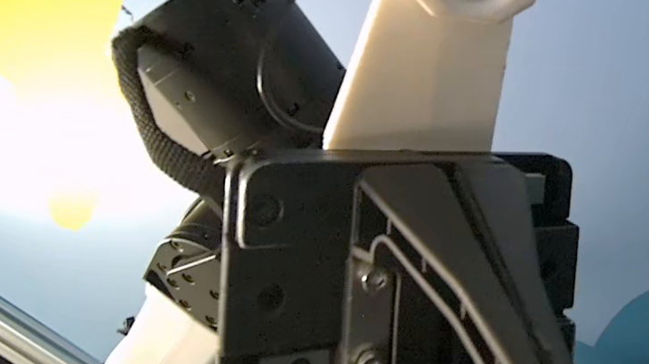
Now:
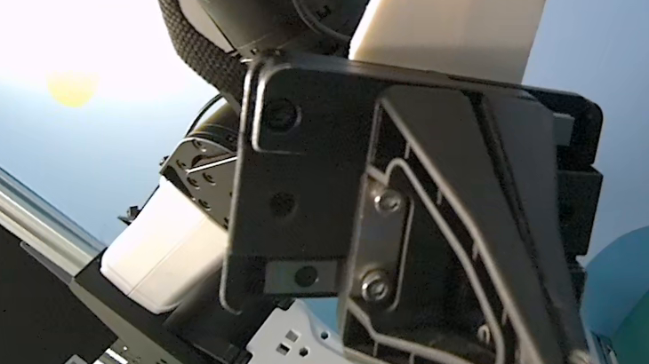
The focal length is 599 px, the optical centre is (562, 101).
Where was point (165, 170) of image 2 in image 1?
[148, 275]
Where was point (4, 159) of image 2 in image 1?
[6, 289]
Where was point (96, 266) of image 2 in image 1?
out of view
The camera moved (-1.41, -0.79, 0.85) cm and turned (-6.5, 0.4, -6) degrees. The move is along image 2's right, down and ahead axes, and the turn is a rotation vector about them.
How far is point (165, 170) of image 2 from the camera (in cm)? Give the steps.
Same point in image 1: (148, 275)
Lens distortion: small, but non-square pixels can throw off triangulation
Estimated depth ≈ 32.6 cm
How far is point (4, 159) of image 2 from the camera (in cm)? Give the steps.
Same point in image 1: (6, 289)
Lens distortion: small, but non-square pixels can throw off triangulation
Estimated depth ≈ 69.0 cm
